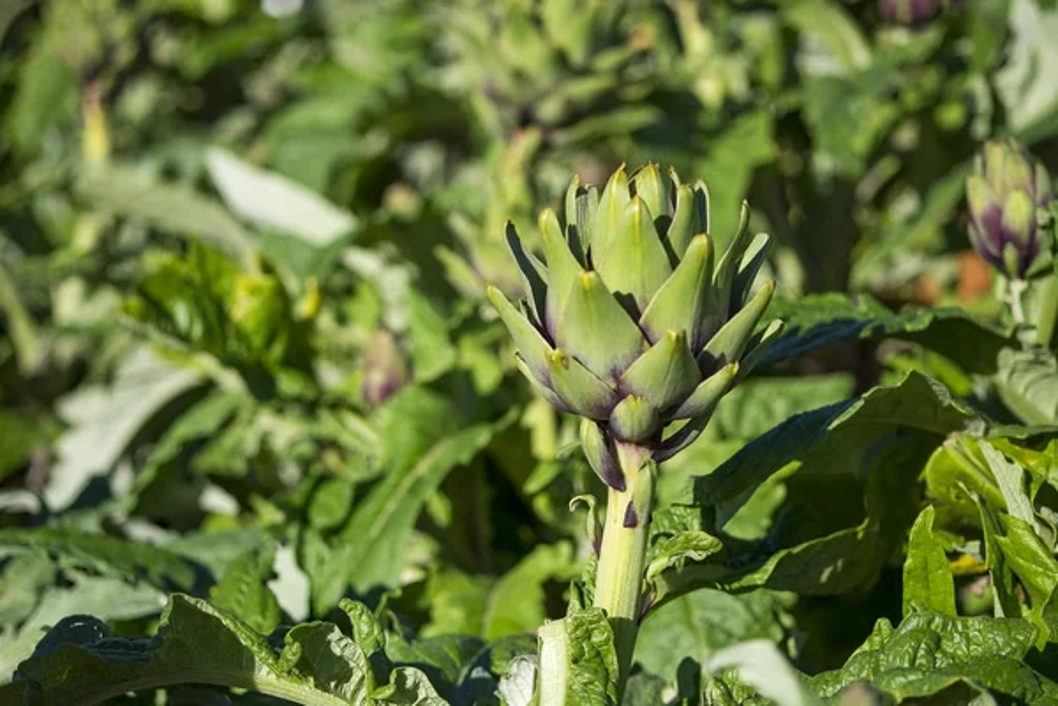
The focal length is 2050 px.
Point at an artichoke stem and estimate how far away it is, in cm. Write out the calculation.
Location: (626, 551)
Edge pixels: (619, 692), (635, 445)
Span in the image = √((635 - 619)² + (692 - 445)²) = 248 px
Physical span ≈ 8.4 cm
Distance = focal length · physical span / span in the image = 2050 · 8.4 / 248 = 69.4 cm
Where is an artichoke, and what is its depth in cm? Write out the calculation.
Location: (637, 313)
Edge pixels: (619, 489), (651, 165)
Span in the image = √((651 - 619)² + (489 - 165)²) = 326 px
Physical span ≈ 10.6 cm
Distance = focal length · physical span / span in the image = 2050 · 10.6 / 326 = 66.7 cm
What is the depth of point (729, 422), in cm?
102.2
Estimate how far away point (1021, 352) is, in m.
0.843
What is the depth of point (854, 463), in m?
0.819
